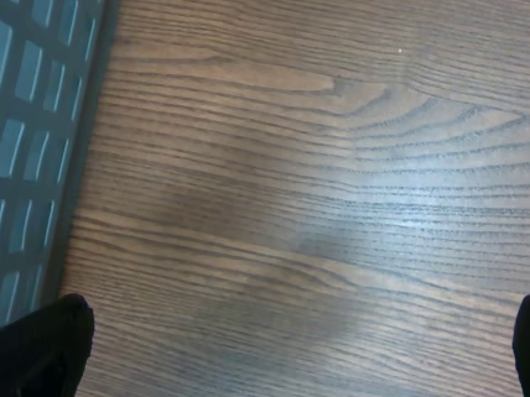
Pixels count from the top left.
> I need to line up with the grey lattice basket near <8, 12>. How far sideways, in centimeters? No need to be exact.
Left by 12 centimeters.
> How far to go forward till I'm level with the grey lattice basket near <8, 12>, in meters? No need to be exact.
Around 0.10 meters.
